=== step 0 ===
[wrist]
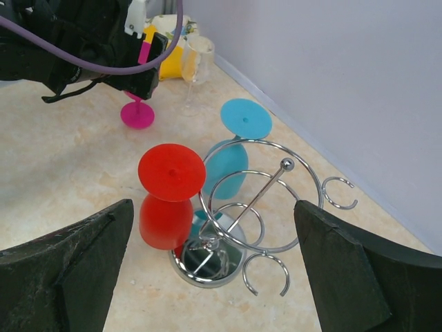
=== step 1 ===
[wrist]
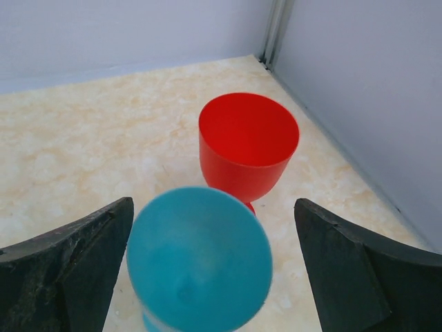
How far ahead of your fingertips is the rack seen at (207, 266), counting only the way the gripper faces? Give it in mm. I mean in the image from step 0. 93 millimeters
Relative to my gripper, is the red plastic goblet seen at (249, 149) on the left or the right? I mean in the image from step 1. Right
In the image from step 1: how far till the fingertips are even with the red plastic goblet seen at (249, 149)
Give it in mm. 112 millimeters
